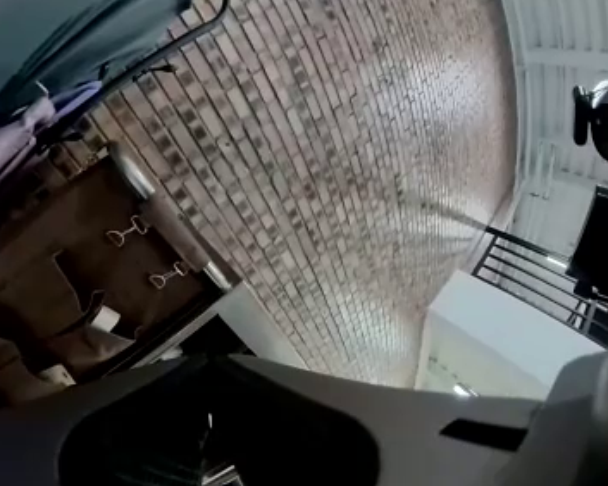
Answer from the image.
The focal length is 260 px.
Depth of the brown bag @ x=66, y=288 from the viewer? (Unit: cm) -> 24.7 cm.
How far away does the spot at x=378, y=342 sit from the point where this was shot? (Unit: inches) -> 92.2 in.
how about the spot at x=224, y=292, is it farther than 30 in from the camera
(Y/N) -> N.
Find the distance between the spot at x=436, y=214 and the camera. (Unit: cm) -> 207.0 cm.
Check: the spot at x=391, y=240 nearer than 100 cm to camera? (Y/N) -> N.
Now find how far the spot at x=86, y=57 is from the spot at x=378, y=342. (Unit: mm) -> 2608 mm.
